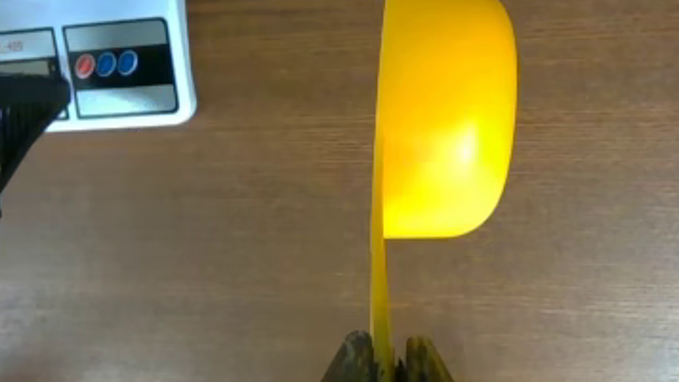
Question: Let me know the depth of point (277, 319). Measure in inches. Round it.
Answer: 16

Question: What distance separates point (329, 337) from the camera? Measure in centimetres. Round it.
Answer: 39

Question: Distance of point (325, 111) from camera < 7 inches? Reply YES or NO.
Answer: NO.

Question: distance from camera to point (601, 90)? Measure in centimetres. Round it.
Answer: 32

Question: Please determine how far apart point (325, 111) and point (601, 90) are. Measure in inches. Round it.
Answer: 6

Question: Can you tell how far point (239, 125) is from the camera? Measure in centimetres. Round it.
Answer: 38

